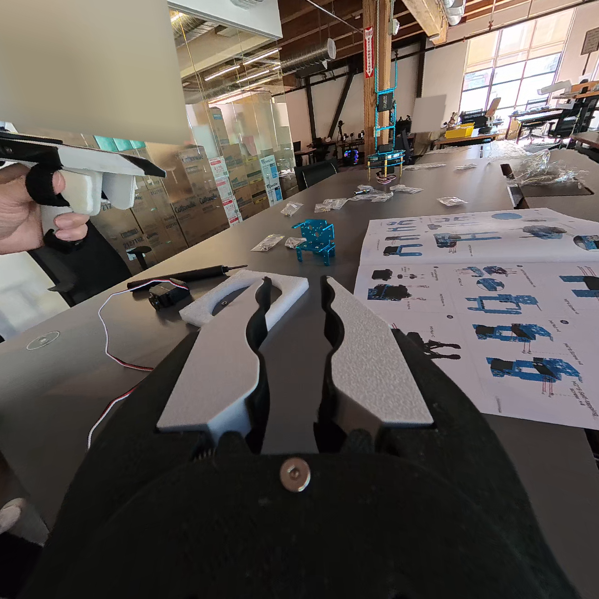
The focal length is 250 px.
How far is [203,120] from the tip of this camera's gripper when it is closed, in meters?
3.52

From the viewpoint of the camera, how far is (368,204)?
0.61 meters

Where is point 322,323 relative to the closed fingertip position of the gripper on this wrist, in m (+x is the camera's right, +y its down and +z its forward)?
(0.025, 0.039, 0.111)

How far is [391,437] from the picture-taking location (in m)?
0.06

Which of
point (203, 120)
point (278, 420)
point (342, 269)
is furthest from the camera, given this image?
point (203, 120)

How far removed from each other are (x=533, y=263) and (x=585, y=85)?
15.523 ft

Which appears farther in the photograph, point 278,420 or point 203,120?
point 203,120

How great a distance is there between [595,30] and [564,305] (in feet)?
24.64

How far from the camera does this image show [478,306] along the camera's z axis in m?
0.24

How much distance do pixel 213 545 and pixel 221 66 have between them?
13.808 ft

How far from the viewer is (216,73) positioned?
2.96 m

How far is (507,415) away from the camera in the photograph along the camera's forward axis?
0.16 metres

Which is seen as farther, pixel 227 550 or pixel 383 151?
pixel 383 151

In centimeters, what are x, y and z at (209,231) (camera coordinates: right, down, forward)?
(-111.4, -84.5, 310.0)

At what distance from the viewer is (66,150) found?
21.7 centimetres

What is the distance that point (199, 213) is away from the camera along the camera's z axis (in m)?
2.95

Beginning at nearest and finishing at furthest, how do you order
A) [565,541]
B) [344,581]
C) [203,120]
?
[344,581] < [565,541] < [203,120]

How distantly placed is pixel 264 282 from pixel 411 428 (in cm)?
8.8

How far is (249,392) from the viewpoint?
2.78 inches

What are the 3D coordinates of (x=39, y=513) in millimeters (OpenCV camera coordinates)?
(-159, 132, 154)

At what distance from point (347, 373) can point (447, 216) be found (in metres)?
0.50

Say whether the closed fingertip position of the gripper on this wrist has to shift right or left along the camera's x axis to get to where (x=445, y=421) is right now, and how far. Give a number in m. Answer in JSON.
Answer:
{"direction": "right", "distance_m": 0.039}

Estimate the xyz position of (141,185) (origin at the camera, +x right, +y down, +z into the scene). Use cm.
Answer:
(-149.4, -107.6, 237.1)

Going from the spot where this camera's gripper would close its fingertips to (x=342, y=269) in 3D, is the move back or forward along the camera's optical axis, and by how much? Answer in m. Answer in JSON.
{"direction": "forward", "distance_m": 0.205}

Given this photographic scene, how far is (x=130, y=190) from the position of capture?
0.933 ft

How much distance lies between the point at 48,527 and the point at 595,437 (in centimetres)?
32.4

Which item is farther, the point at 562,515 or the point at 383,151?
the point at 383,151
